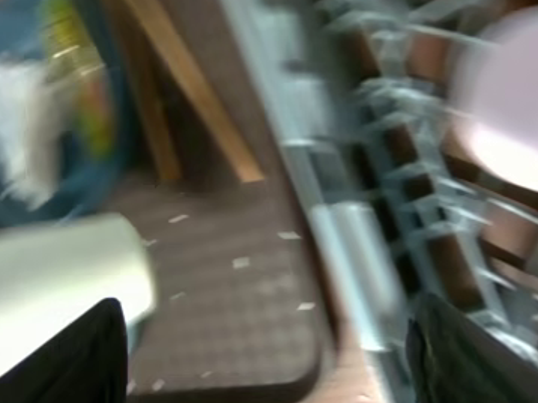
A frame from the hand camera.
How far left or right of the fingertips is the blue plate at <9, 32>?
left 22.2 centimetres
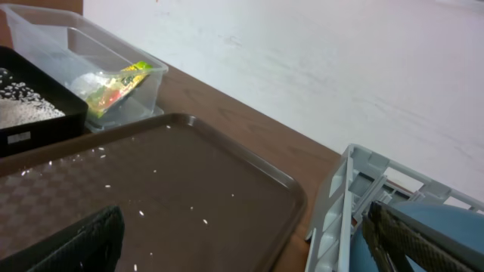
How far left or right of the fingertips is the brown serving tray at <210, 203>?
left 4.0 centimetres
